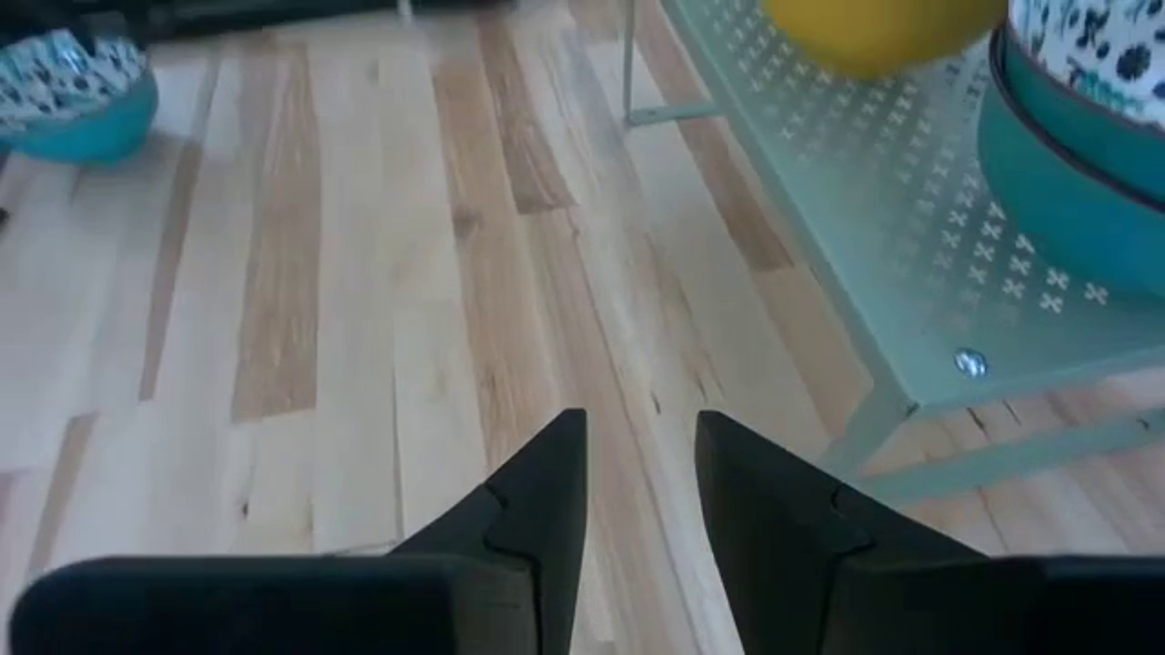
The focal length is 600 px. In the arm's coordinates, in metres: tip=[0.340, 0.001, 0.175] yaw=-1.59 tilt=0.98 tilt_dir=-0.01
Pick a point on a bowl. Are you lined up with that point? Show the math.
Bowl: at (1089, 219)
Going straight down, the gripper lands at: (620, 621)
Offset right in the picture ≈ 0.117 m
Offset up in the picture ≈ 0.064 m
Picture right, in the arm's axes = (cos(yaw), sin(yaw)) = (cos(-1.59), sin(-1.59)) = (-0.019, -1.000)
Picture up, in the arm's axes = (-sin(yaw), cos(yaw)) = (1.000, -0.019)
Move = offset right · picture right + offset up · picture up = 0.117 · (-0.019, -1.000) + 0.064 · (1.000, -0.019) = (0.062, -0.118) m
Goal = tip + move = (0.340, 0.001) + (0.062, -0.118) = (0.402, -0.117) m
Distance to move = √(0.062² + (-0.118)²) = 0.133 m
Lined up (within 0.02 m)? 0.133 ≥ 0.02, so no
